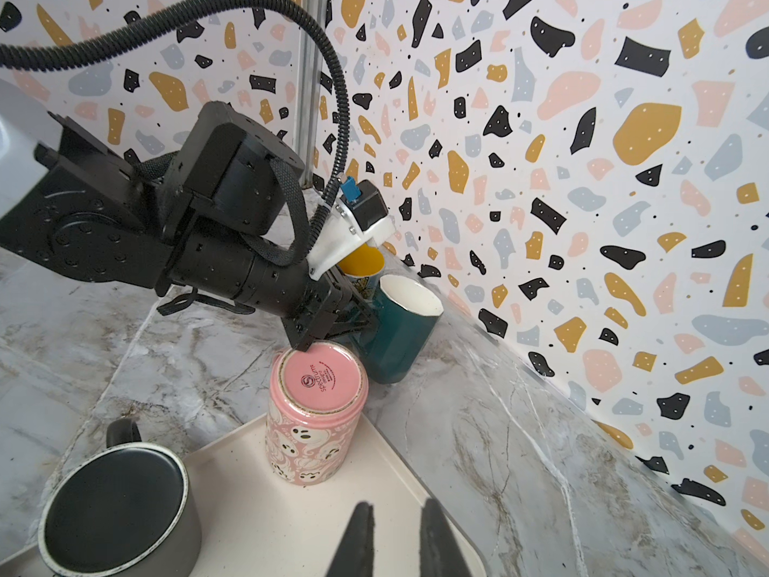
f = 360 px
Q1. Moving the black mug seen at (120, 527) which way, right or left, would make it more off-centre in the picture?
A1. left

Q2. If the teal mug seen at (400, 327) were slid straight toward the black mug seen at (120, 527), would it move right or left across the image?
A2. left

